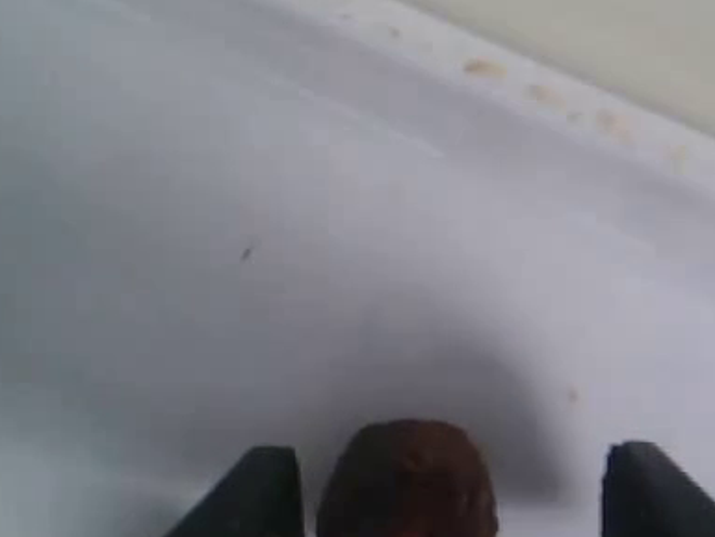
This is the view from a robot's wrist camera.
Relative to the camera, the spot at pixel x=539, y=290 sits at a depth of 13.2cm.
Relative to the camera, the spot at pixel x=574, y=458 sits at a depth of 13.3cm.
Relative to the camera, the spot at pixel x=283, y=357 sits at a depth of 14.0cm.
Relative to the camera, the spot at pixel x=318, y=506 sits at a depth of 14.0cm.
